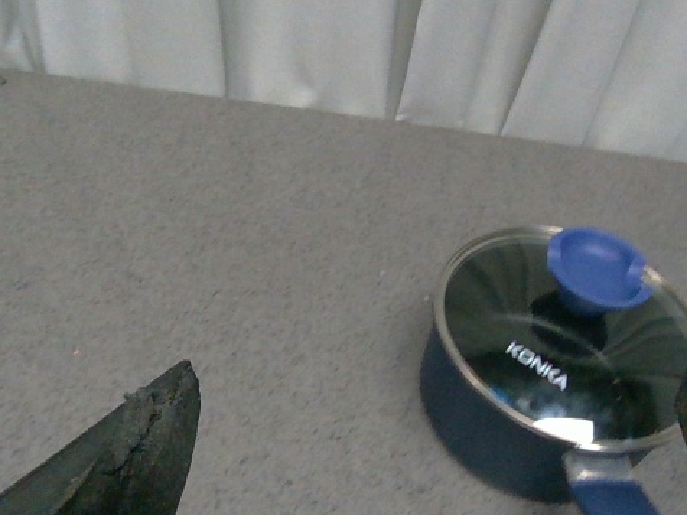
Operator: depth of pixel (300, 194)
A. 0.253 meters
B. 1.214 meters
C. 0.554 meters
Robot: C
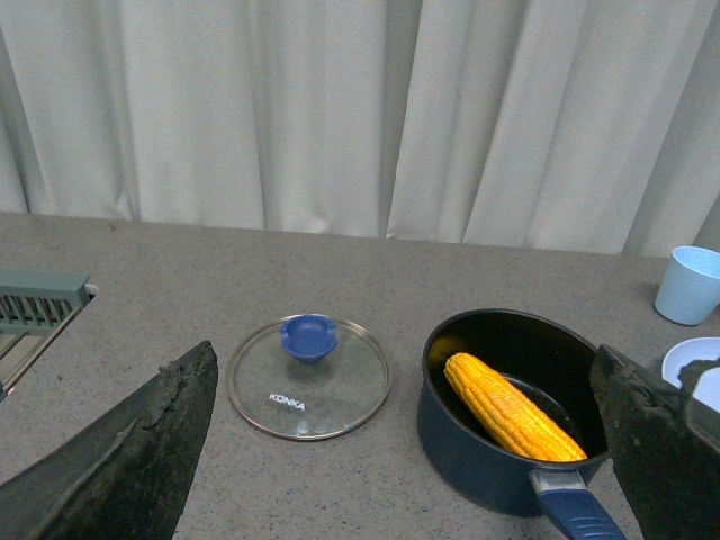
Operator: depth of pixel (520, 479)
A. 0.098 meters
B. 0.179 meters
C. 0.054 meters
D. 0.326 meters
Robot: D
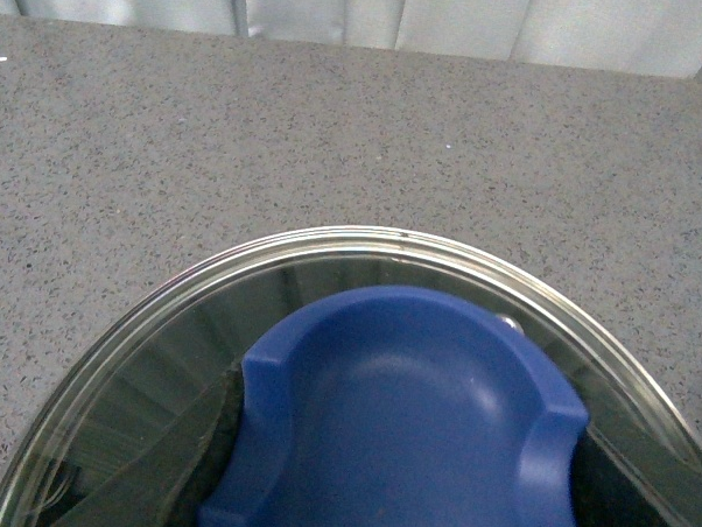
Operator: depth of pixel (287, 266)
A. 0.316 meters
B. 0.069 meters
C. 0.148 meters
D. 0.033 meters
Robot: C
